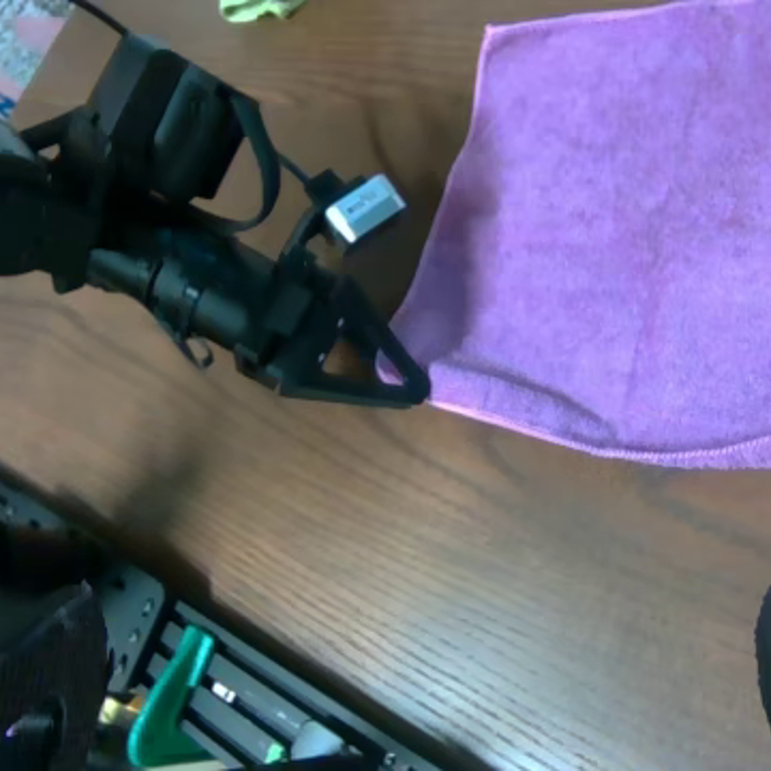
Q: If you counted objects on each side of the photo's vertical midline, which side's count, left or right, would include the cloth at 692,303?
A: right
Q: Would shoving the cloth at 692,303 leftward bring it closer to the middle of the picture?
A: yes
